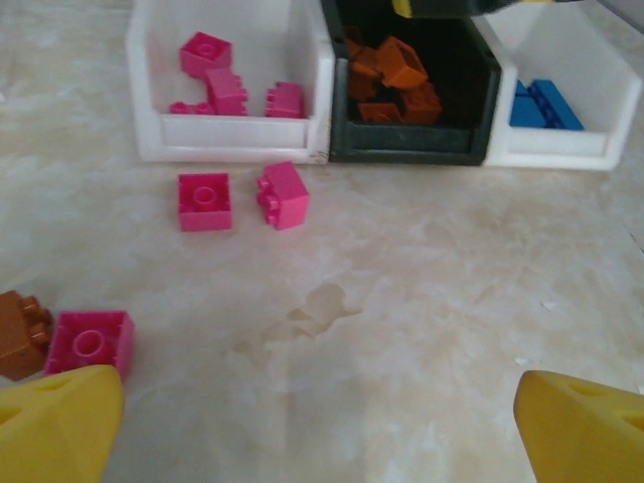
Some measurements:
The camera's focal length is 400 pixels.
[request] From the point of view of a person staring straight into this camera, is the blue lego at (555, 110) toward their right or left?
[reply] left
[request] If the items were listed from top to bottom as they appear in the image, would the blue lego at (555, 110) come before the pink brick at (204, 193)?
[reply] yes
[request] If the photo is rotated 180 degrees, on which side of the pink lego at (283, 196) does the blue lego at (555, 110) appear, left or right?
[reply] left
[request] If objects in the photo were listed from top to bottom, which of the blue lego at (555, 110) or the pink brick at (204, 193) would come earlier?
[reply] the blue lego
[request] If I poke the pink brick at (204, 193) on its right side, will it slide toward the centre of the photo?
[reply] no
